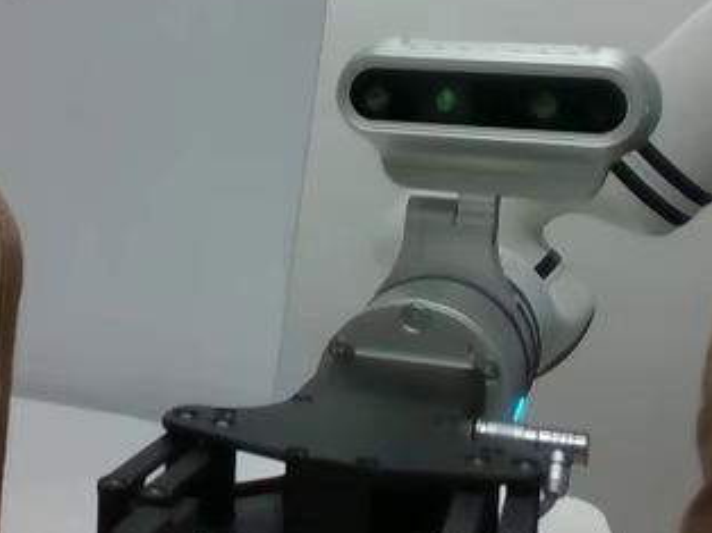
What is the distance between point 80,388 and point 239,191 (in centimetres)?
16.6

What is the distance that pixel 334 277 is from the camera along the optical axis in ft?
8.162

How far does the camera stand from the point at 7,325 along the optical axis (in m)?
0.312

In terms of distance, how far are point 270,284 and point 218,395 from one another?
80mm

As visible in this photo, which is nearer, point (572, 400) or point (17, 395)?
point (17, 395)

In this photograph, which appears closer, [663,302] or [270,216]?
[270,216]

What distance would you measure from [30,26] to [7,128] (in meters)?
0.067

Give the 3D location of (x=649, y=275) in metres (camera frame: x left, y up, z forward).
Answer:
(-0.526, -0.014, 2.596)

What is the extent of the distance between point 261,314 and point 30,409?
0.517 feet

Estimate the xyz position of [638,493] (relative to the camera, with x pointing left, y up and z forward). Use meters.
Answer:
(-0.521, -0.422, 2.708)

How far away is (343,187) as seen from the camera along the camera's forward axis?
8.049 feet

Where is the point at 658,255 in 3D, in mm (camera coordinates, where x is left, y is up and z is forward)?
(-541, 23, 2588)

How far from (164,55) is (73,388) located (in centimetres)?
22.4

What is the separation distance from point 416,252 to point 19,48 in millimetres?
437

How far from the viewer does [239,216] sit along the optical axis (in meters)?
0.874

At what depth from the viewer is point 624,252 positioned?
8.477ft

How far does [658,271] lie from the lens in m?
2.596

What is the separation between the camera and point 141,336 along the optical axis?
884 mm

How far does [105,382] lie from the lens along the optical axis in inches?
34.97

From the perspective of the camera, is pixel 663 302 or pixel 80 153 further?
pixel 663 302

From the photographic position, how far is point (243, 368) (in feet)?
2.923
